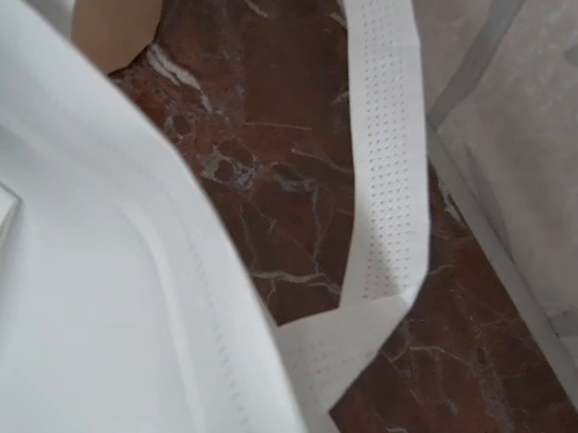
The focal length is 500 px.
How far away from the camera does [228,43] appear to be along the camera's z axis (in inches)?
18.60

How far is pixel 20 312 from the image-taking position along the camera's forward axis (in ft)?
0.530

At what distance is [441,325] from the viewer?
37.6 cm

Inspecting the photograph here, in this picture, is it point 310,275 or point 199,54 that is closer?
point 310,275

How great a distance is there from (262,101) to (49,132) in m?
0.336

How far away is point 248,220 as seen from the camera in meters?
0.392

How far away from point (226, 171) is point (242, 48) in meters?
0.127

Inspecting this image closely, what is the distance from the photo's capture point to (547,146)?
0.380 meters

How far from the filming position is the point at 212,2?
1.617 ft

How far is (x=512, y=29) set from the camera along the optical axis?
0.382 meters

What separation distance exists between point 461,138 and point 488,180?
4.5cm

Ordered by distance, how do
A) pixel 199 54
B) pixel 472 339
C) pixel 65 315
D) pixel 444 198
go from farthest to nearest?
pixel 199 54
pixel 444 198
pixel 472 339
pixel 65 315

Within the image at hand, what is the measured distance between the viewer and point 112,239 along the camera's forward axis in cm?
12.8

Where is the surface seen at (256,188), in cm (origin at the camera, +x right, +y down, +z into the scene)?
(-2.7, -2.0, 40.7)

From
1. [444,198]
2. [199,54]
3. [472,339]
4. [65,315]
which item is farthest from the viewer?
[199,54]

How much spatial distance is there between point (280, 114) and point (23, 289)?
0.315 m

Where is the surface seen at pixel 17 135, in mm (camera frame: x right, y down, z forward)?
(-71, -19, 130)

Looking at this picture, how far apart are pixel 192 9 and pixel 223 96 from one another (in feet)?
0.327

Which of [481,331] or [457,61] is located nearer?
[481,331]

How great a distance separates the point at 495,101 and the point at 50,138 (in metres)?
0.377

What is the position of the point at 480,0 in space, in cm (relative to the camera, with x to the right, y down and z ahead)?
(15.0, -15.8, 40.4)

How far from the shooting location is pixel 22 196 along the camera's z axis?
0.146m
